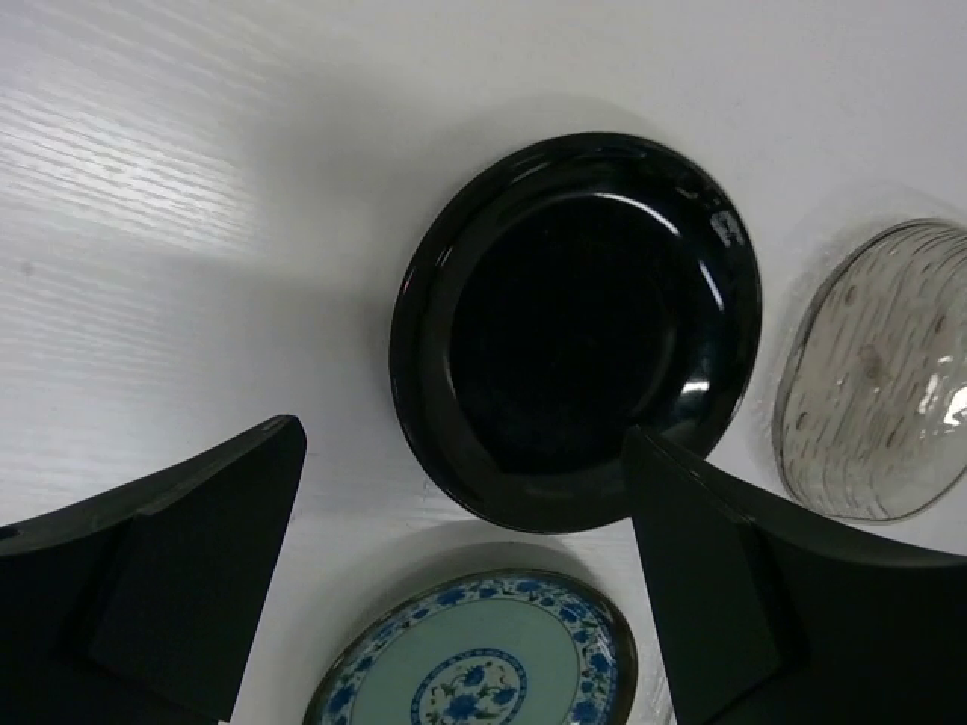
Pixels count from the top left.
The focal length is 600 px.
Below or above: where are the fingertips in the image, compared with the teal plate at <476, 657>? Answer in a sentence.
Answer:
In the image, the fingertips are above the teal plate at <476, 657>.
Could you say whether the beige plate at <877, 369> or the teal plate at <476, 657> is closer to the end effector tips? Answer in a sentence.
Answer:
Between the beige plate at <877, 369> and the teal plate at <476, 657>, the end effector is closest to the teal plate.
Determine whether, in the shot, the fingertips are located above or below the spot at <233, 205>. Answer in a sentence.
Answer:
In the shot, the fingertips are below the spot at <233, 205>.
